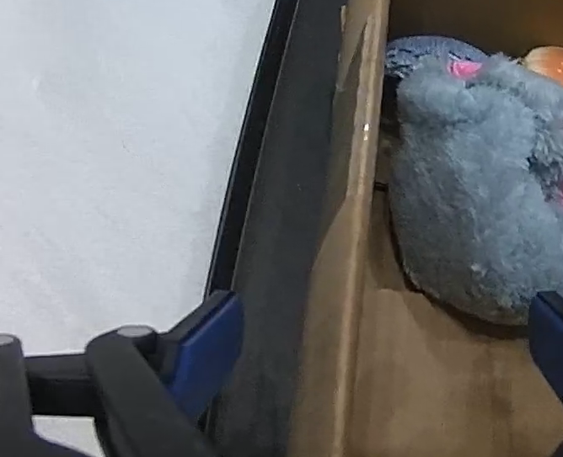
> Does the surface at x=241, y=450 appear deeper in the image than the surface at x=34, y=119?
no
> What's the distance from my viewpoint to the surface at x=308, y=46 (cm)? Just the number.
27.6
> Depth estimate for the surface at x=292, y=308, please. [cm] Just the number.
22.6
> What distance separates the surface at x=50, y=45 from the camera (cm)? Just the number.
28.4
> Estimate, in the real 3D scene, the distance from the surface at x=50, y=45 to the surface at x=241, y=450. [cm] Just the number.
20.6
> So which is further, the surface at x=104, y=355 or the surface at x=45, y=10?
surface at x=45, y=10
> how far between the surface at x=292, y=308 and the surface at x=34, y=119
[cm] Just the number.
14.3
